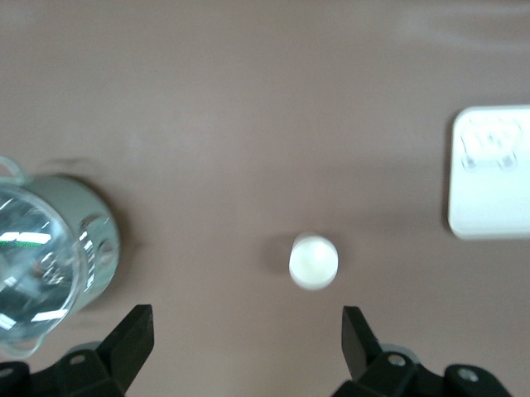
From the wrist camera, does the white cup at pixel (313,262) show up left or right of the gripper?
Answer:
right
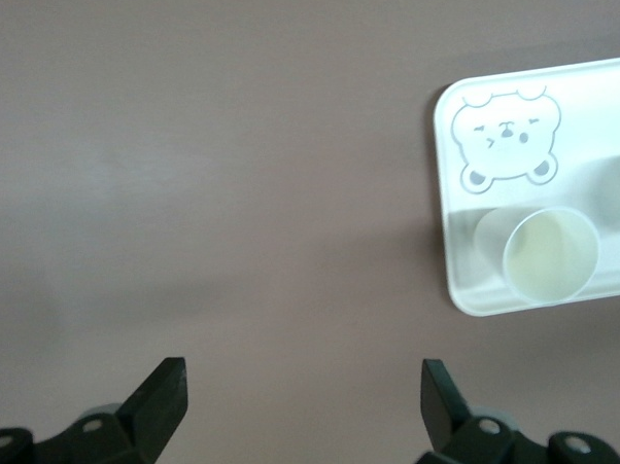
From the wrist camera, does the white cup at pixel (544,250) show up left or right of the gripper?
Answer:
right
